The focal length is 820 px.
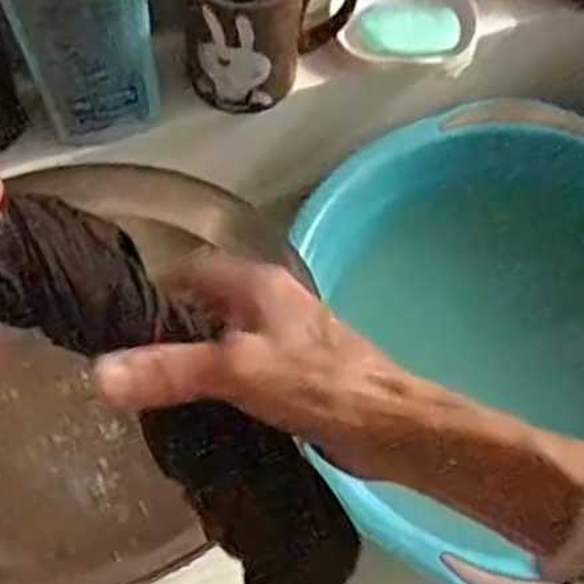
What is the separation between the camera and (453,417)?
27.9 cm

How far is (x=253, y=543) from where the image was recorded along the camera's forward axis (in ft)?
1.036

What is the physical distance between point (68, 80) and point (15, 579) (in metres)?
0.319

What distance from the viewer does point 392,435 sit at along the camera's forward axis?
28.2 cm

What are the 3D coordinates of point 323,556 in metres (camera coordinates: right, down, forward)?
(0.013, 0.105, 0.317)

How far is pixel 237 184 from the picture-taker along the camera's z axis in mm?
698

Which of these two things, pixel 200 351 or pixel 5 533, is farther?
pixel 5 533

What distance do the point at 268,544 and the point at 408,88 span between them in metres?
0.443

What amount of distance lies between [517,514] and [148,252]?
1.316 ft

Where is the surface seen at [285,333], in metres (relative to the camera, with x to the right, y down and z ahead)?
(-0.002, 0.015, 0.297)

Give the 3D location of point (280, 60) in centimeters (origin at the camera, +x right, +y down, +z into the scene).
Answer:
(-0.8, -15.9, 59.5)

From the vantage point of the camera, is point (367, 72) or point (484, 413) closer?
point (484, 413)

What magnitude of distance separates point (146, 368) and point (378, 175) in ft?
1.399

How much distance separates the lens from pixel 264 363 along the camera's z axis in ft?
0.937

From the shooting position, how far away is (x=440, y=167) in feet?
2.295

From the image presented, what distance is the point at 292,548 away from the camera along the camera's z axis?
1.039 ft

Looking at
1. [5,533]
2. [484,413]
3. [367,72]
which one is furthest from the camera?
[367,72]

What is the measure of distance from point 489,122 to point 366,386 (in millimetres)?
456

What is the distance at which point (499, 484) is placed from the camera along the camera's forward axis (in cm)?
27.8

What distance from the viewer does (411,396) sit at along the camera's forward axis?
285 mm

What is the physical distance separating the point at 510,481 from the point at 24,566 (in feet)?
1.110

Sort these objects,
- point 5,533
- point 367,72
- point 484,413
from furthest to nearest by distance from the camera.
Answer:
point 367,72 → point 5,533 → point 484,413

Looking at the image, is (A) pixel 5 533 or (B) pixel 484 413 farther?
(A) pixel 5 533
